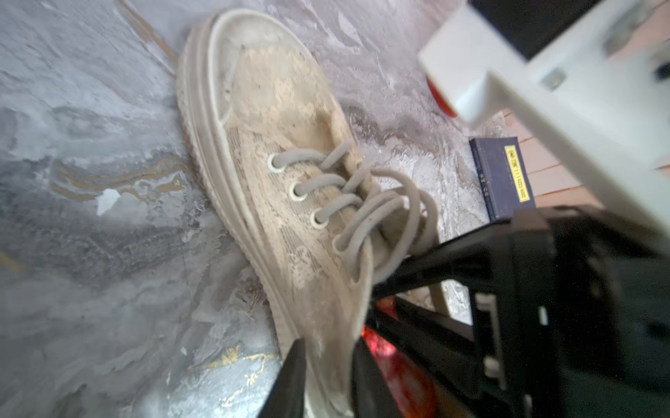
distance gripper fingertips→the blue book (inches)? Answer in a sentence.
The blue book is located 16.0 inches from the end effector's fingertips.
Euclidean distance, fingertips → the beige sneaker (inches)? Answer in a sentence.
Right now, the beige sneaker is 2.3 inches from the gripper tips.
